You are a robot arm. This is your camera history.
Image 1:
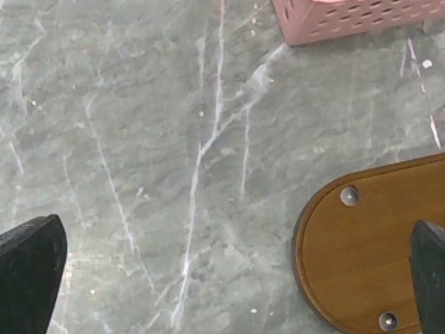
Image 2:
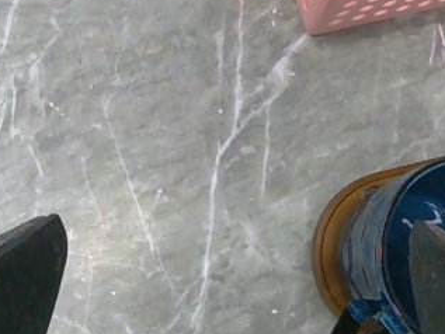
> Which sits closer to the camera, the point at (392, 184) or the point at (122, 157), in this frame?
the point at (392, 184)
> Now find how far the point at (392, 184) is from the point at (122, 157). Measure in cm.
16.7 cm
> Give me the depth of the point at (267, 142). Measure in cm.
37.6 cm
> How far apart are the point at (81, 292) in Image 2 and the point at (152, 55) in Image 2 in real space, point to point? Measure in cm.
14.9 cm
